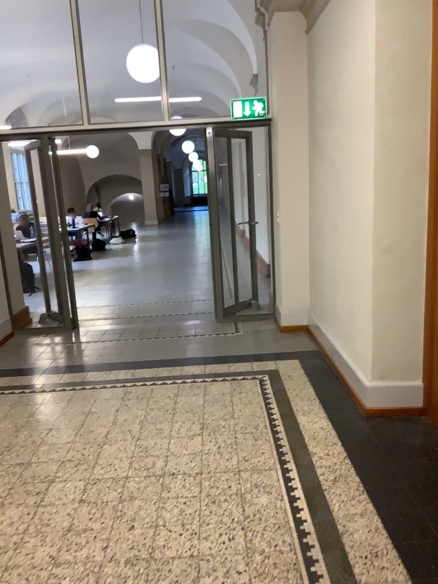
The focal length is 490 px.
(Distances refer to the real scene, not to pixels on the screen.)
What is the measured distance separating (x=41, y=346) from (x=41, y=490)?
8.25 feet

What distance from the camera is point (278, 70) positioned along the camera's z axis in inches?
183

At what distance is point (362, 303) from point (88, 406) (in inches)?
80.1

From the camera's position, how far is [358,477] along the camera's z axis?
8.11 ft

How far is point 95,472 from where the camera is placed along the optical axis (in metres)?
2.67

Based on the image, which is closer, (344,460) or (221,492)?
(221,492)

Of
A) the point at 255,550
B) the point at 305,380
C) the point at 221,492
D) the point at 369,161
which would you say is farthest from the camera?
the point at 305,380

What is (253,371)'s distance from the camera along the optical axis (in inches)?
157

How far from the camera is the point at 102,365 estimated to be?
4.29 meters

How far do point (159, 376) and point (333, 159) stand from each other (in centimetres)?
222

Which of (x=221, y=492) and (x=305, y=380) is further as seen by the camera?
(x=305, y=380)

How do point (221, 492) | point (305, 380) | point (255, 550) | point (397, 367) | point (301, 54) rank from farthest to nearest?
point (301, 54) → point (305, 380) → point (397, 367) → point (221, 492) → point (255, 550)

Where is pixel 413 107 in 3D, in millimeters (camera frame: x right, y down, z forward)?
(1106, -1012, 2764)

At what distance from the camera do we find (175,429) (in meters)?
3.09

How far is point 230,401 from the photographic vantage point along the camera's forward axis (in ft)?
11.3

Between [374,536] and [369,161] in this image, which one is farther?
[369,161]

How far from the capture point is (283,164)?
15.6ft

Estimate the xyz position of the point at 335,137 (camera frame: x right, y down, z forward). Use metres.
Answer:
(0.90, -1.13, 3.72)

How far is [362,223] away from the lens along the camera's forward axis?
9.93 ft

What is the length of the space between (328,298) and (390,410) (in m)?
1.40

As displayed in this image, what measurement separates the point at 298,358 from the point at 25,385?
89.9 inches

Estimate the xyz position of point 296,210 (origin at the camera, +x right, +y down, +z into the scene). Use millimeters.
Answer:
(775, -747, 4805)

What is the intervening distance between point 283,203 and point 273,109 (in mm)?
904
